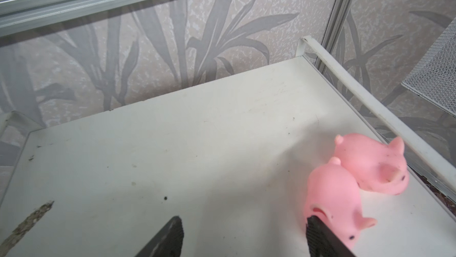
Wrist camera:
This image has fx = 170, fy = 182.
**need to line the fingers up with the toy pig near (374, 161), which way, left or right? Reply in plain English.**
Right, judging by the image.

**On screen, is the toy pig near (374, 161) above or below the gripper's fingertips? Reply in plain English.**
The toy pig near (374, 161) appears above the gripper's fingertips in the picture.

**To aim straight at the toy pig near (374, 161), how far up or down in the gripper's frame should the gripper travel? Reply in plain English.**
Should be 0.021 m up.

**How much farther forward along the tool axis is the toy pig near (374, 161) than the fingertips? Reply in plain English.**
0.026 m more.

